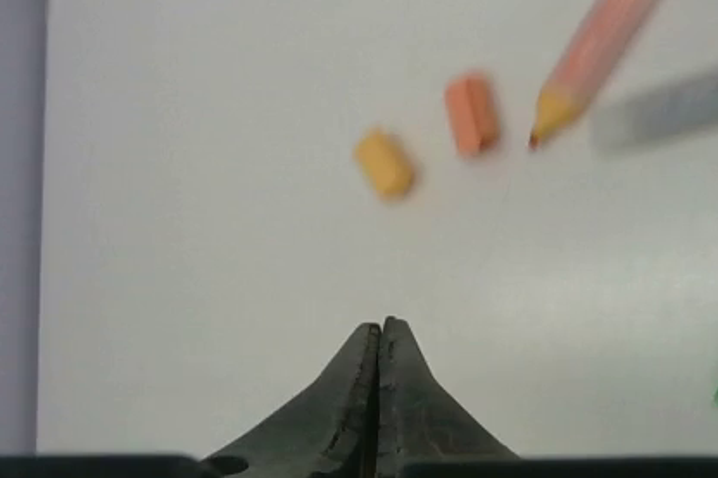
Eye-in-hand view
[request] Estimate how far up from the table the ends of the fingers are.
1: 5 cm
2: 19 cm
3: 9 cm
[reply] 2
